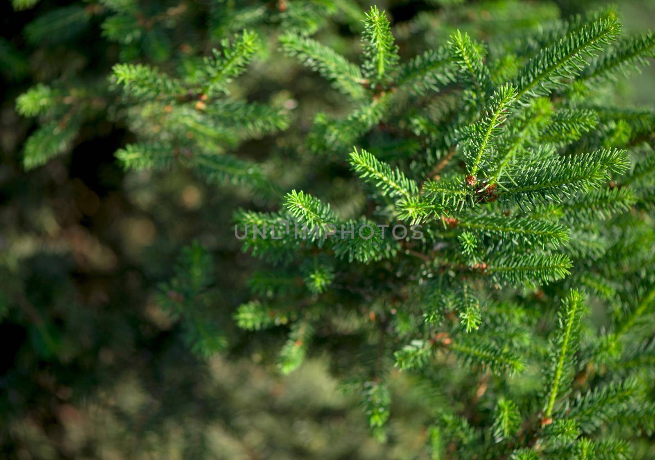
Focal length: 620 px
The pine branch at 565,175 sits 34.5 centimetres from the camera.
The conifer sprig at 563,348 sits 39.6 centimetres from the camera.
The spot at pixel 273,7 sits 50.7 centimetres from the camera.
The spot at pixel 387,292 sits 45.0 centimetres from the camera.
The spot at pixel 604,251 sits 44.6 centimetres from the camera.
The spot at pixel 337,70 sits 44.4 centimetres from the camera.
